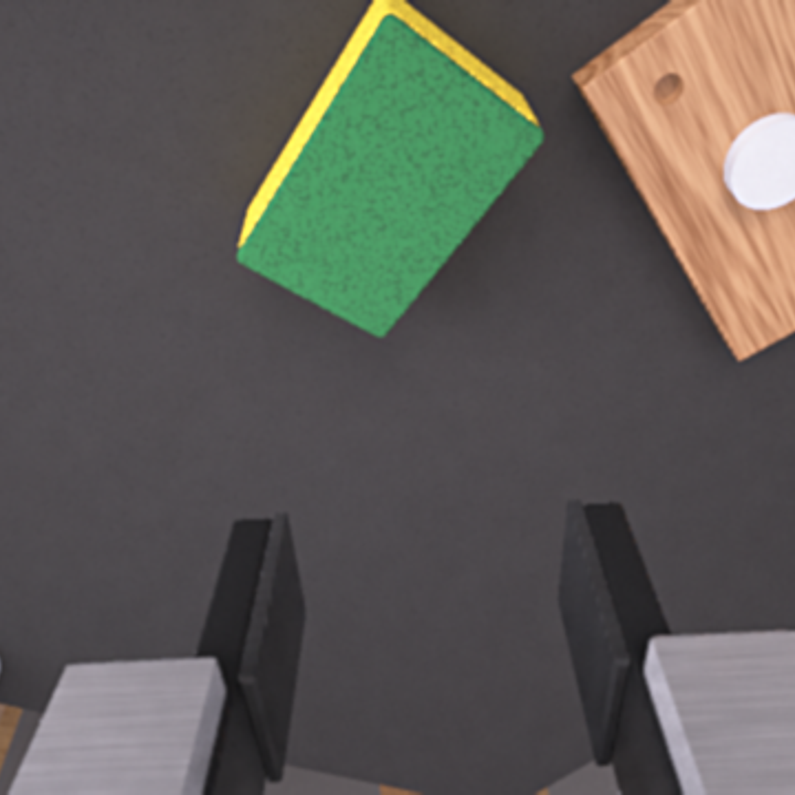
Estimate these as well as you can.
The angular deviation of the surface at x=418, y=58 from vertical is 89 deg.
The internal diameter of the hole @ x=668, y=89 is 1 cm.
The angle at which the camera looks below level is 50 deg.
